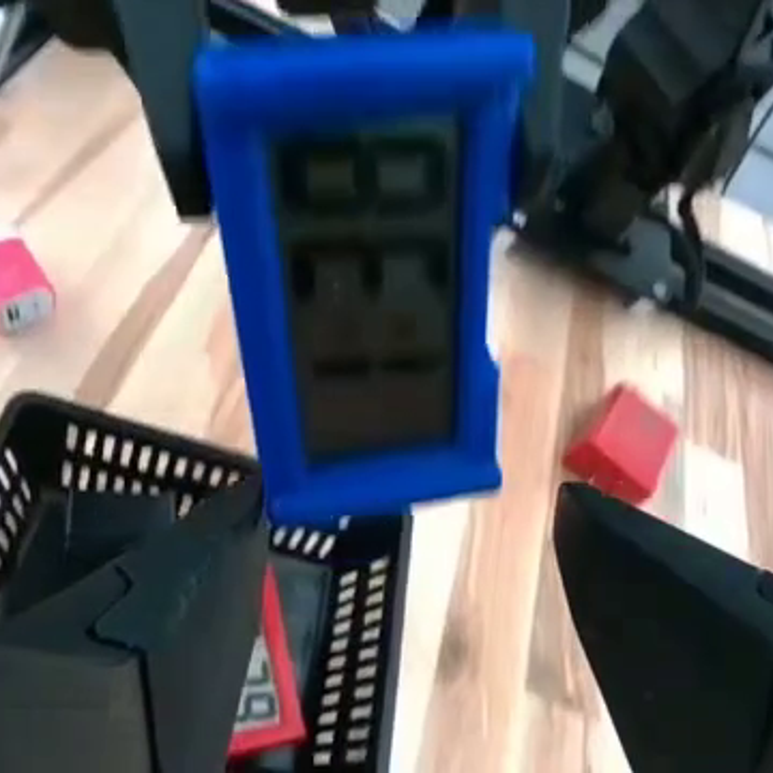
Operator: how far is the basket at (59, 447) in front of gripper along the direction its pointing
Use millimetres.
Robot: 141mm forward.
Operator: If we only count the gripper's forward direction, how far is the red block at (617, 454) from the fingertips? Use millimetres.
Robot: 237mm along the approach axis.
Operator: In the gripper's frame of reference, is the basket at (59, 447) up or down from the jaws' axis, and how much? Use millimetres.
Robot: In the tool frame, the vertical correction needed to align with the basket at (59, 447) is 56mm down.
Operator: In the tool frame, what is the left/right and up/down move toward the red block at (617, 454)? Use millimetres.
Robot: The sideways and vertical offset from the gripper's axis to the red block at (617, 454) is 132mm to the right and 105mm down.
